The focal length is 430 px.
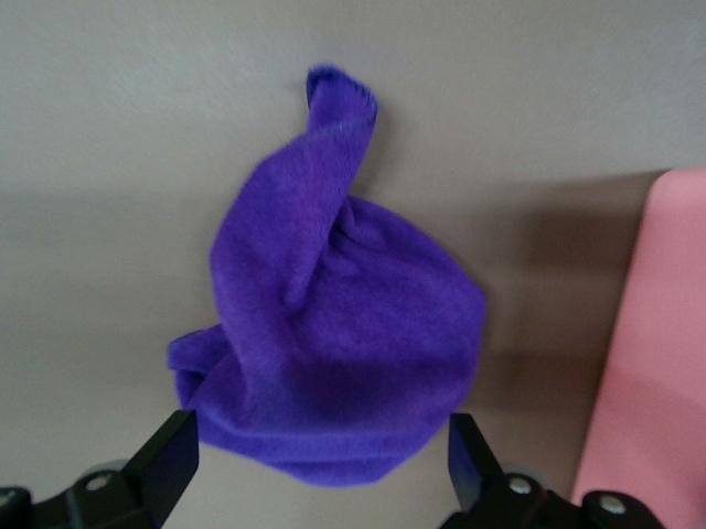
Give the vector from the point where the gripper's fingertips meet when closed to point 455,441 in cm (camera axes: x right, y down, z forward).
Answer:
(4.3, -0.3, -2.7)

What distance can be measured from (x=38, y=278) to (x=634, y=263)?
319mm

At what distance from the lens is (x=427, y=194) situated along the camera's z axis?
214 millimetres

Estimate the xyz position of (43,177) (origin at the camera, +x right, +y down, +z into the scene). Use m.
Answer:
(-0.163, -0.046, 0.221)

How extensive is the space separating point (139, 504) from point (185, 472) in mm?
35

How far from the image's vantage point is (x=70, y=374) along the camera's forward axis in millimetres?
253

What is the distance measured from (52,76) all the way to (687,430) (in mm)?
320

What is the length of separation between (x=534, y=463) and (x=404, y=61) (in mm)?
237

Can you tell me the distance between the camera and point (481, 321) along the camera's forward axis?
218mm

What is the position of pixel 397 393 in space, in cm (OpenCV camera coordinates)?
(2.1, 6.5, 21.8)

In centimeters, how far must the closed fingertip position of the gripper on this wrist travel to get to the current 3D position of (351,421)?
5.0

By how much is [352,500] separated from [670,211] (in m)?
0.238

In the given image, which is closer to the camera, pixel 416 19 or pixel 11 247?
pixel 416 19

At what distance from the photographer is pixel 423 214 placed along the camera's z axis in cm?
21.7

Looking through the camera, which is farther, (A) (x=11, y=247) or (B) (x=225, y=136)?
(A) (x=11, y=247)

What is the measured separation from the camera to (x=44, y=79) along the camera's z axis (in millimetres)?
207

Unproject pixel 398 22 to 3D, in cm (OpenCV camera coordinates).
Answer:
(2.0, -11.1, 19.3)

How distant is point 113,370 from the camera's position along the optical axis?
0.251 meters

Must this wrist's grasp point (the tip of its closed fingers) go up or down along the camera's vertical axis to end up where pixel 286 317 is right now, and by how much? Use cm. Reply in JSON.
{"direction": "up", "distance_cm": 3.4}

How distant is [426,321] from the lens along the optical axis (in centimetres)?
22.0

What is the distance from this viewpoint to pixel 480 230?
218 mm

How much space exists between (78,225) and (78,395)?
0.349ft

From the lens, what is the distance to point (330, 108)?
18.8 centimetres

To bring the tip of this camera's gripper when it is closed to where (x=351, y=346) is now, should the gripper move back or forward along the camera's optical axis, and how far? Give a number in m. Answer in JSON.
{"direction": "forward", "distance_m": 0.058}

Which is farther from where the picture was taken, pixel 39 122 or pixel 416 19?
pixel 39 122
